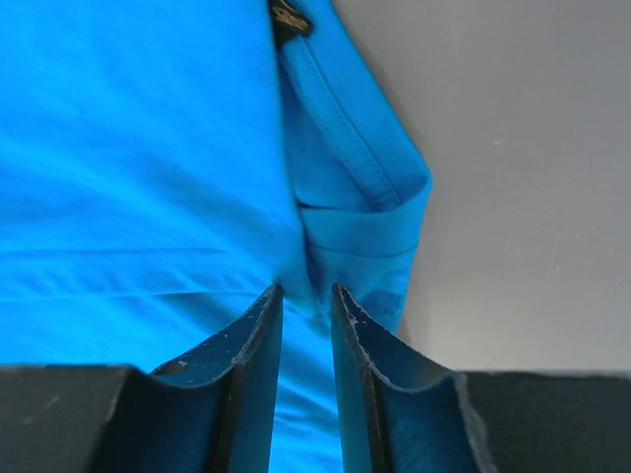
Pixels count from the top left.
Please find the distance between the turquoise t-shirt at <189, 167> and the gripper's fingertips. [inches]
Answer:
2.6 in
